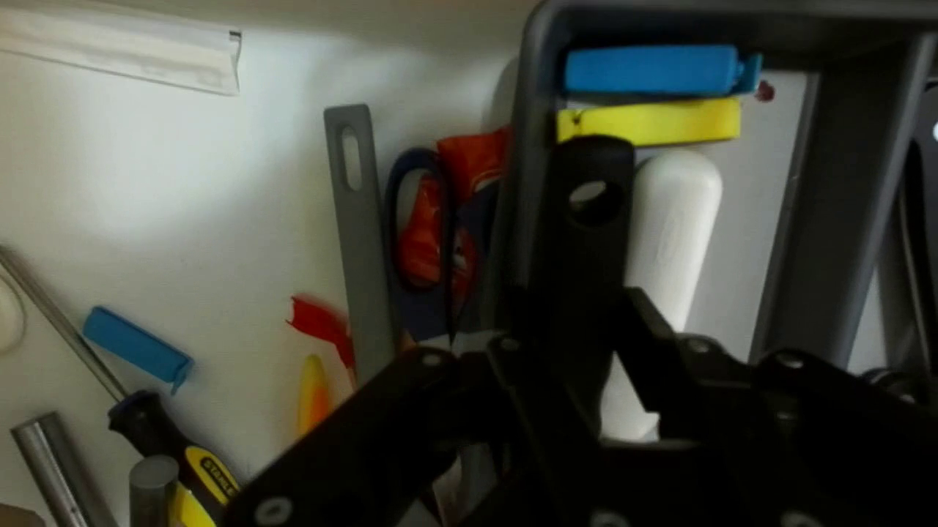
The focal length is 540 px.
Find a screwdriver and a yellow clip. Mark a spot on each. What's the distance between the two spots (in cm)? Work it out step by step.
Screwdriver: pixel (146, 424), depth ≈ 26.7 cm
Yellow clip: pixel (660, 121), depth ≈ 18.4 cm
Offset in the image plane ≈ 26.0 cm
Depth offset = 26.7 - 18.4 = 8.3 cm
Distance = √(offset in the image plane² + depth offset²) = √(26.0² + 8.3²) = 27.3 cm
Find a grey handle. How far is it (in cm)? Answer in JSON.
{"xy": [359, 234], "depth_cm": 22.7}
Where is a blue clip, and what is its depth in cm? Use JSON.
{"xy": [648, 69], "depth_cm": 16.9}
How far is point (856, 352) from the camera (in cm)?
20.8
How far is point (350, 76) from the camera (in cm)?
22.4
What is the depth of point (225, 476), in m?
0.276
